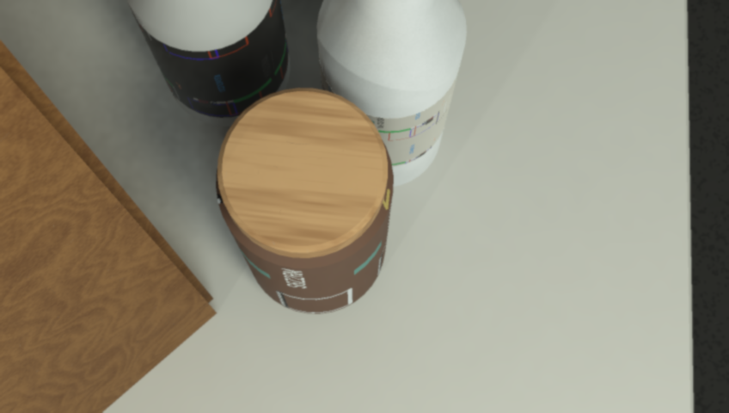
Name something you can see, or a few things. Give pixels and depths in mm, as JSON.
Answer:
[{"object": "jar", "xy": [307, 197], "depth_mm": 413}]

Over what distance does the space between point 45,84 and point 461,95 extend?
0.219 metres

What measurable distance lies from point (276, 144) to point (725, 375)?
3.509ft

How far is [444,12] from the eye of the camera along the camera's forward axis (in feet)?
1.360

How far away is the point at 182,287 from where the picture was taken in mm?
464

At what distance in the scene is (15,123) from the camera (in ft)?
0.791

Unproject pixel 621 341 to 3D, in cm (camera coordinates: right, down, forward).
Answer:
(12.8, 6.7, 55.4)

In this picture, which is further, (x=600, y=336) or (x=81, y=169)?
(x=600, y=336)

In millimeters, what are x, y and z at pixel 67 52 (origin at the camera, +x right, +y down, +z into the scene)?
(-157, -81, 588)

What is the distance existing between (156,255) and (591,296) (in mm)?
249

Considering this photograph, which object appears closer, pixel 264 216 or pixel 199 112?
pixel 264 216

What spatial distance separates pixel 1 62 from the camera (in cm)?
23.1

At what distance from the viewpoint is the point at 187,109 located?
57.2 cm

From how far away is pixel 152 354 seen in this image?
522 mm

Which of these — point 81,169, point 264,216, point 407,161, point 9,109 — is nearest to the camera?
point 9,109

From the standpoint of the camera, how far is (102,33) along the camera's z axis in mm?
590

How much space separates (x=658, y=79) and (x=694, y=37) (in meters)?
0.921

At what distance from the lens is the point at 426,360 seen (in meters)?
0.551
